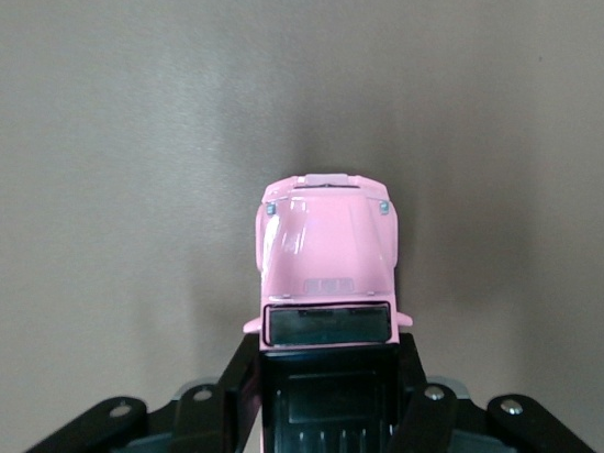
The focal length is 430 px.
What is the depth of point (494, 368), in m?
0.194
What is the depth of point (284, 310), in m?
0.136
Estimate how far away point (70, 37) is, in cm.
16.4
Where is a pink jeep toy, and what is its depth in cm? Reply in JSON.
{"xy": [325, 227], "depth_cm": 14.6}
